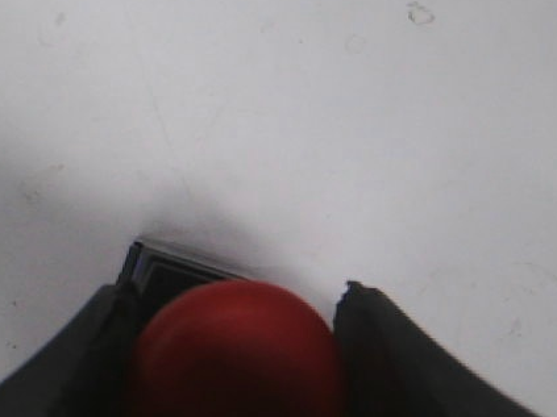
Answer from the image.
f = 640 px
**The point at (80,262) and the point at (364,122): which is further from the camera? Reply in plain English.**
The point at (364,122) is further away.

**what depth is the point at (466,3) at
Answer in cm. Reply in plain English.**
Its depth is about 20.2 cm.

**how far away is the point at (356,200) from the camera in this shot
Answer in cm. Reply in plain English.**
Looks like 19.4 cm.

